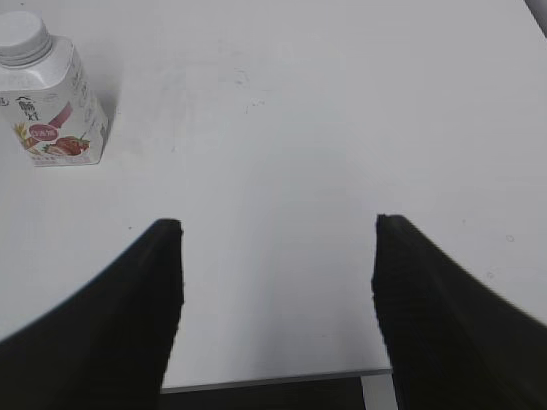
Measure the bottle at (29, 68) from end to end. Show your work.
Actual span ≈ 13.2 cm
Edge pixels: (5, 14), (74, 164)
Span in pixels = √((74 − 5)² + (164 − 14)²) = 165 px
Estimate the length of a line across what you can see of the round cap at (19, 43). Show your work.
Actual span ≈ 3.9 cm
Edge pixels: (5, 14), (29, 62)
Span in pixels = √((29 − 5)² + (62 − 14)²) = 54 px
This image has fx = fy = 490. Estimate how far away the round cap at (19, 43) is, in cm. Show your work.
Depth = focal length × actual span ÷ span in pixels = 490 × 3.9 ÷ 54 = 35.4 cm
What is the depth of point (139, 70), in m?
0.496
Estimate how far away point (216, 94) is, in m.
0.478
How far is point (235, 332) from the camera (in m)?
0.344
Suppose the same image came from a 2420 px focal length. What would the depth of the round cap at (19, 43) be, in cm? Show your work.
Depth = focal length × actual span ÷ span in pixels = 2420 × 3.9 ÷ 54 = 174.8 cm
